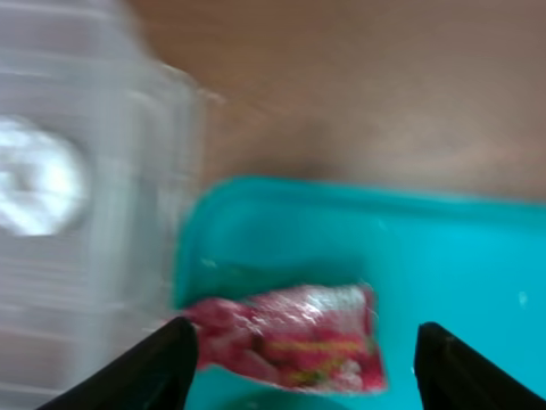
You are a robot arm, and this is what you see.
### Which direction word would mislead someone about where the red wrapper at x=289, y=337 is relative to the white tissue at x=14, y=175, right or left?
[A] right
[B] left
[B]

### Cropping slivers off the image's lower edge, which object is lost sooner, the red wrapper at x=289, y=337 or the white tissue at x=14, y=175?
[A] the red wrapper
[B] the white tissue
[A]

### Would 'it's to the left of the red wrapper at x=289, y=337' be a correct hint for locating the white tissue at x=14, y=175 in this photo?
[A] no
[B] yes
[B]

